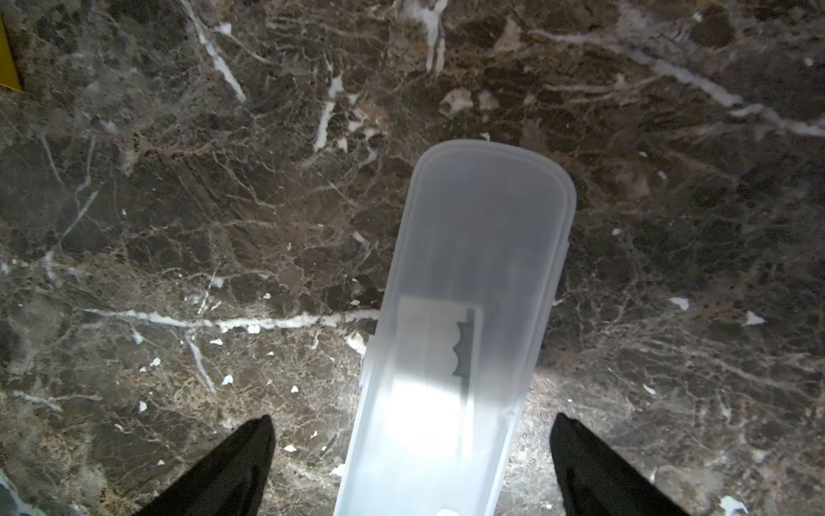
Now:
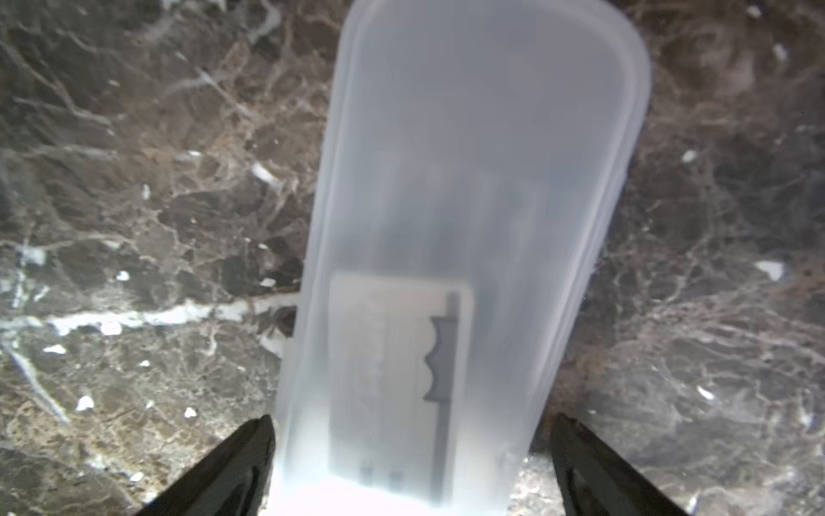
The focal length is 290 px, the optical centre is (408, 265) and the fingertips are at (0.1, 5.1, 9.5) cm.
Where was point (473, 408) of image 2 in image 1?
[484, 381]
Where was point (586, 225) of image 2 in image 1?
[546, 271]
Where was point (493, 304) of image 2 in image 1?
[494, 316]
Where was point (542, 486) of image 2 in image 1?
[537, 459]
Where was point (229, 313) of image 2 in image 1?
[328, 321]
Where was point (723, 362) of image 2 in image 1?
[658, 367]
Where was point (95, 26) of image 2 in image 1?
[276, 159]
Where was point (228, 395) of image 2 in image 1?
[321, 378]
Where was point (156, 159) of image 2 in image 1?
[298, 228]
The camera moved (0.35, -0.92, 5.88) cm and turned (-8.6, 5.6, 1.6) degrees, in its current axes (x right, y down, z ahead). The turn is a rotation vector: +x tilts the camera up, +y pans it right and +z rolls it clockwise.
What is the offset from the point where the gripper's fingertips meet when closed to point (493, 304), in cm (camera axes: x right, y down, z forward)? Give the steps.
Same point in image 1: (494, 316)
Lens distortion: small, but non-square pixels can throw off triangulation
Estimated depth: about 9.5 cm
Right of the camera = (x - centre x) * depth / focal length = (493 - 408) * 9.5 / 290 = 2.8 cm
Down from the camera = (y - centre y) * depth / focal length = (304 - 265) * 9.5 / 290 = 1.3 cm
Offset = (right, down, depth) - fingertips = (2.8, 1.3, 9.5) - (0.1, 5.1, 9.5) = (2.7, -3.8, 0.0) cm
Would the fingertips close on that exact spot? no
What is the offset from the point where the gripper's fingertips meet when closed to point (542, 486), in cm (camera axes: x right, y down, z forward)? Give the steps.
Same point in image 1: (537, 459)
Lens distortion: small
With the camera's turn undone = (537, 459) rotated by (8.6, -5.6, -1.6) degrees = (500, 393)
Parallax in y = 393 - 486 = -93 px
Pixels from centre = 393 - 265 = 128 px
Depth = (focal length * move down - pixels from centre * move ahead) / parallax = (290 * (-0.92) - 128 * 5.88) / (-93) = (-266.8 - 752.64) / (-93) = -1019.44 / (-93) = 11.0 cm
Right of the camera: about 5.1 cm
Down from the camera: about 7.9 cm
Offset = (right, down, depth) - fingertips = (5.1, 7.9, 11.0) - (0.1, 5.1, 9.5) = (5.0, 2.8, 1.5) cm
Would the fingertips close on that exact spot? no
